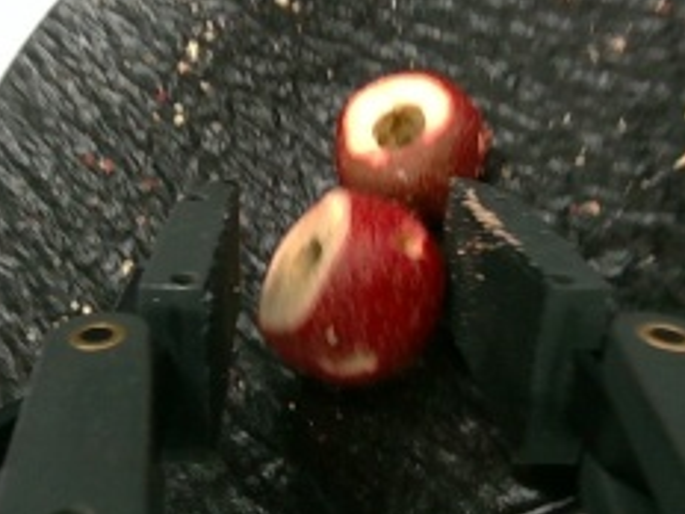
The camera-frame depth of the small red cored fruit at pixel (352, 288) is 8.5 centimetres.
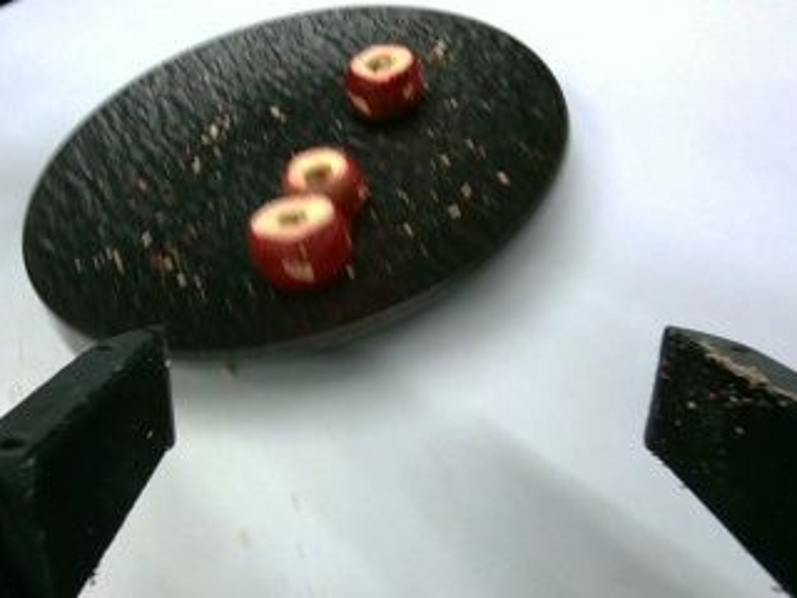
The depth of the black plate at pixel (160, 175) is 22.9 centimetres.
